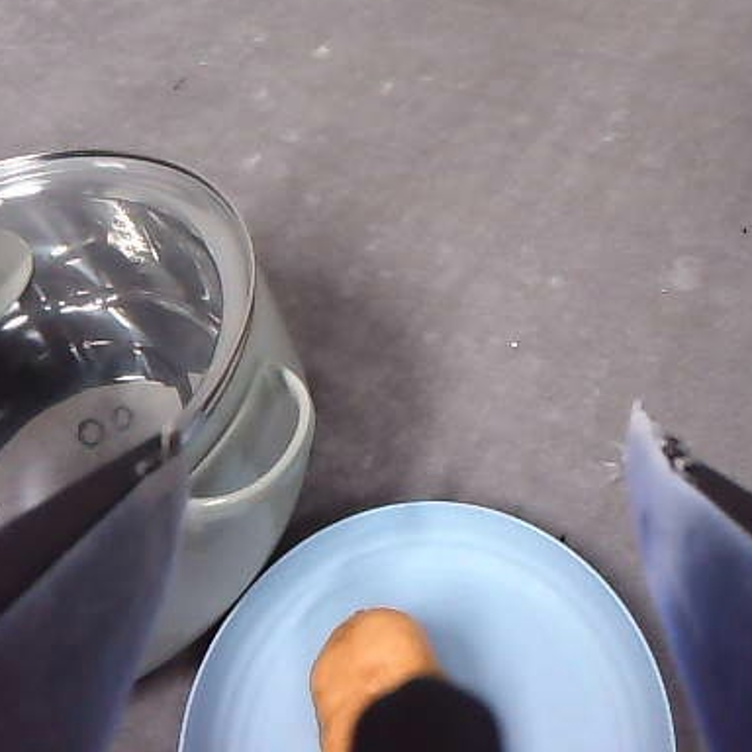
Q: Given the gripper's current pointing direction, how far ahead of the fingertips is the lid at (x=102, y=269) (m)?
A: 0.336 m
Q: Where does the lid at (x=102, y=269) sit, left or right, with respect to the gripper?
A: left
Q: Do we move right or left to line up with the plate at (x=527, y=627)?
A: right
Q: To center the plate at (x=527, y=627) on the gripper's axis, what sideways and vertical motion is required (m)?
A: 0.053 m right, 0.218 m down
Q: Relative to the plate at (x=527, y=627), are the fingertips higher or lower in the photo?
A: higher
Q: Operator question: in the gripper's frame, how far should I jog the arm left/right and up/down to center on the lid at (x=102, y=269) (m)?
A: 0.167 m left, 0.095 m down
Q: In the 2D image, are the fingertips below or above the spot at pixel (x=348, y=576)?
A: above
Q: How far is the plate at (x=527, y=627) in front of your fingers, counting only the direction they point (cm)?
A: 20.1 cm
